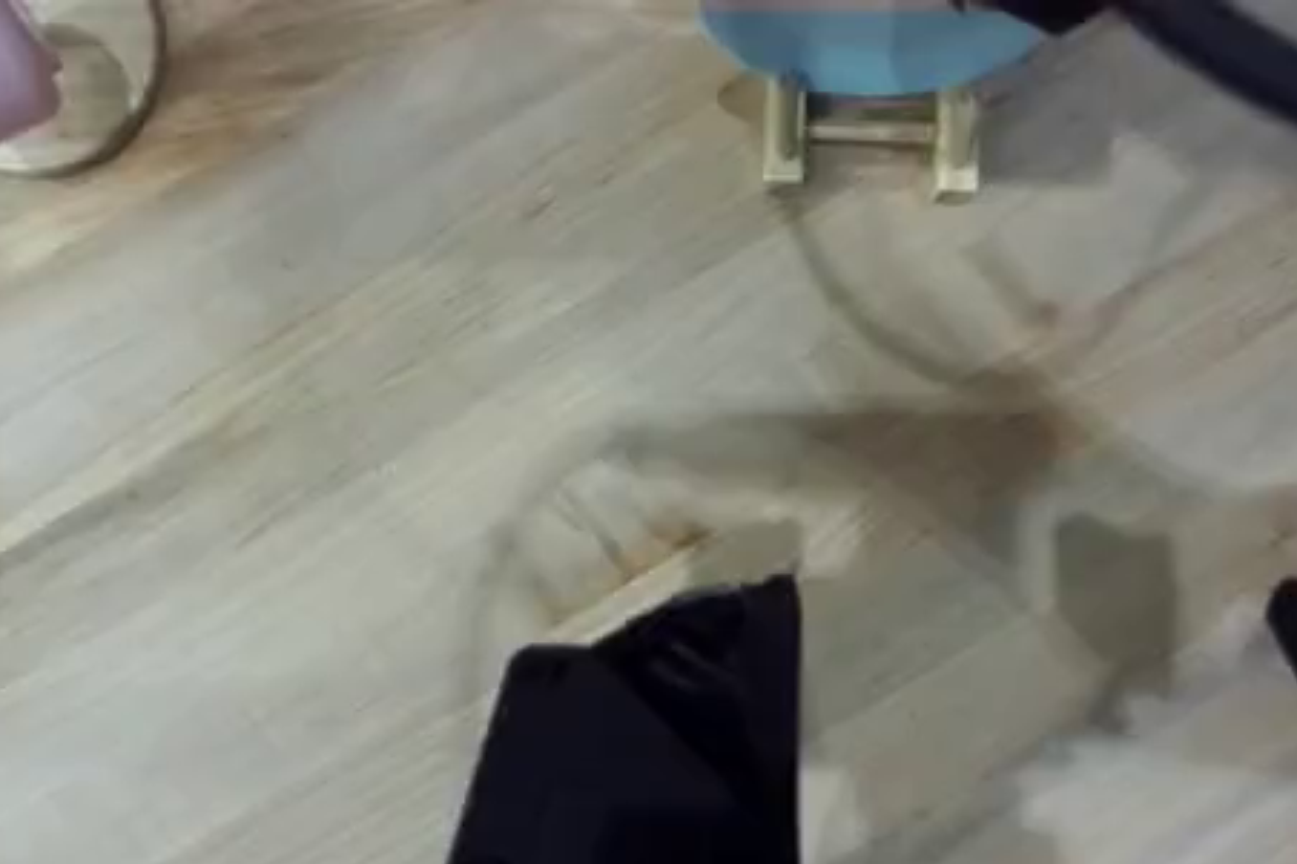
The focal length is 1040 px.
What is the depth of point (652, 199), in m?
0.417
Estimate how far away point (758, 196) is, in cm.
41.8
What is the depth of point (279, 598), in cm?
41.2
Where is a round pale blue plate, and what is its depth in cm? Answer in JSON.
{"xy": [845, 53], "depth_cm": 35.4}
